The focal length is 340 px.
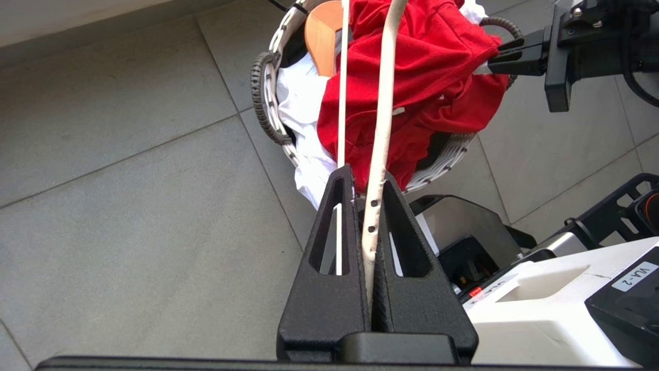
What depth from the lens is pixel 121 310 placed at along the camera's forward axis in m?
0.738

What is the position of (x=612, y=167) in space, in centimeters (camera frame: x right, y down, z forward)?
(97.2, -7.4, 115.7)

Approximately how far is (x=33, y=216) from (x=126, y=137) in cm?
24.1

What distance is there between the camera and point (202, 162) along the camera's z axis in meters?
0.775

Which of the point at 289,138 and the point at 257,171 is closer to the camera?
the point at 289,138

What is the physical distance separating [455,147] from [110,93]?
0.713 m

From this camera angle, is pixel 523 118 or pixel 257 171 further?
pixel 523 118

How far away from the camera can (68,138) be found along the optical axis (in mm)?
696

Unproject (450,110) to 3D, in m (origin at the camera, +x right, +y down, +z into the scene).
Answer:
(0.185, -0.121, 0.523)

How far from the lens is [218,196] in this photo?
2.588 feet

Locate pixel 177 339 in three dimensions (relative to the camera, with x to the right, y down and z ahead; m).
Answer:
(-0.359, 0.351, 0.776)

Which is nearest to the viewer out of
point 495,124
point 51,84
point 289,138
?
point 289,138

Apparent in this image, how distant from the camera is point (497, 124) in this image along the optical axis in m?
0.998

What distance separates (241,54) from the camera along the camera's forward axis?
790 mm

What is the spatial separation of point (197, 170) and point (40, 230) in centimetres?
33.1

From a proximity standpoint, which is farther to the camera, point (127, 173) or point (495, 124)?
point (495, 124)

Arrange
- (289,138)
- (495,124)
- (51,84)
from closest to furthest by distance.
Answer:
(289,138) → (51,84) → (495,124)

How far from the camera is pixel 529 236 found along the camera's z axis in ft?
2.558

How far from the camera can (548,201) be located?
1078mm

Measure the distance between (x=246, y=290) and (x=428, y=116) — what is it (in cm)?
58.9

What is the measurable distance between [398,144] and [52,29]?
0.657 metres

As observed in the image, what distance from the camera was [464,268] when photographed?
0.698 metres

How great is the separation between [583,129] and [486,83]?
830 mm
